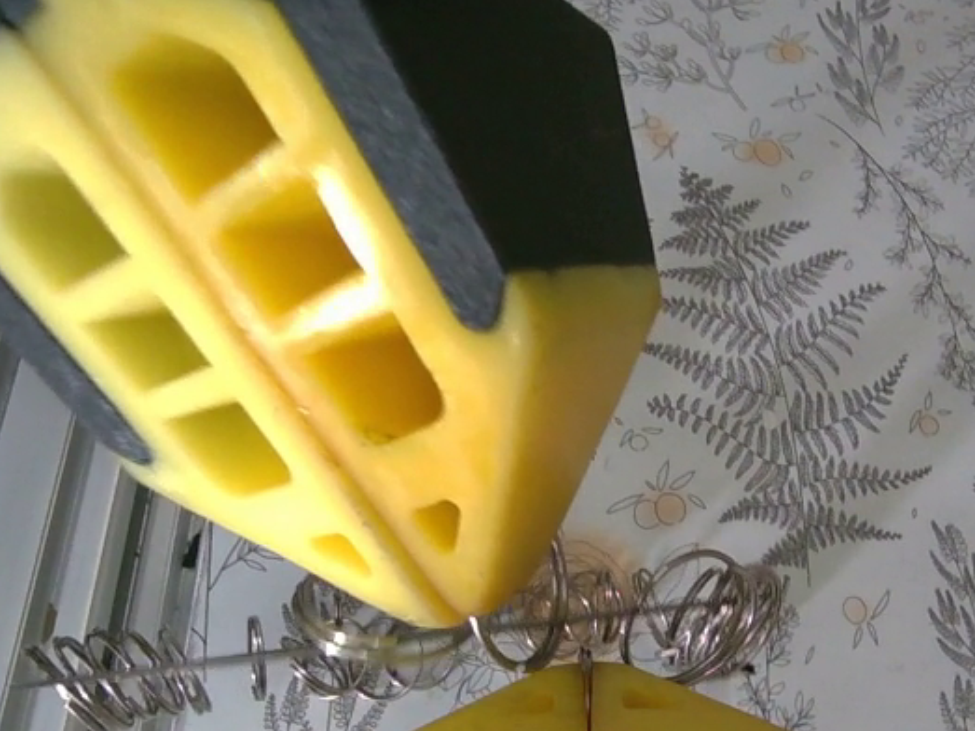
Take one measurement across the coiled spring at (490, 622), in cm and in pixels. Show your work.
Actual size ≈ 22.3 cm
Edges: (35, 662), (783, 598)
Apparent size = √((783 − 35)² + (662 − 598)²) = 751 px
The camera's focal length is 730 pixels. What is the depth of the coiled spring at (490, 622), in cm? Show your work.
Depth = focal length × actual size ÷ apparent size = 730 × 22.3 ÷ 751 = 21.7 cm
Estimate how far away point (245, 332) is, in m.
0.061
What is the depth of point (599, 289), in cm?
6.5
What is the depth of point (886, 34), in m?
0.324
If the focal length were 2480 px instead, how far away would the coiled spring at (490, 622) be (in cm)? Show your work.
Depth = focal length × actual size ÷ apparent size = 2480 × 22.3 ÷ 751 = 73.6 cm
